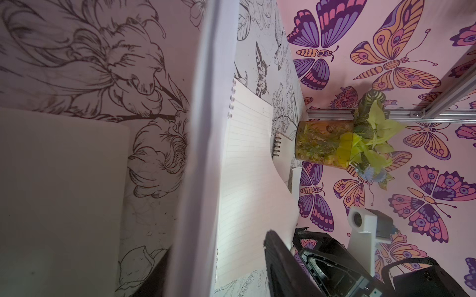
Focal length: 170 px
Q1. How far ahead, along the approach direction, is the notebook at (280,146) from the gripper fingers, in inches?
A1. 12.4

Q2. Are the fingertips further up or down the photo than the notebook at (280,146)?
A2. Down

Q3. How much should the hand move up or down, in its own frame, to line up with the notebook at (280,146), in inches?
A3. 4.2 down

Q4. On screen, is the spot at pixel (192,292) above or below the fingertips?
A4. Below

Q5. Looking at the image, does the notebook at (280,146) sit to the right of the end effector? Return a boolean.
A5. True

